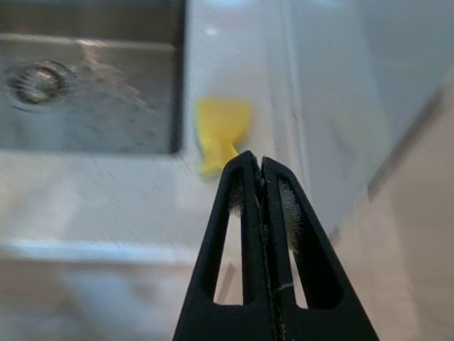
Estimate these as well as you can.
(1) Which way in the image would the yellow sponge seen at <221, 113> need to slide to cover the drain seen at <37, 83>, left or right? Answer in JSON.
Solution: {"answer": "left"}
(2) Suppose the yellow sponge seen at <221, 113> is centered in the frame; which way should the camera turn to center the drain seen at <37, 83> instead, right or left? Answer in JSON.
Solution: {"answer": "left"}
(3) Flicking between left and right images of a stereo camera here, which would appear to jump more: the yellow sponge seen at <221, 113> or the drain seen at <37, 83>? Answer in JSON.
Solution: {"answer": "the yellow sponge"}
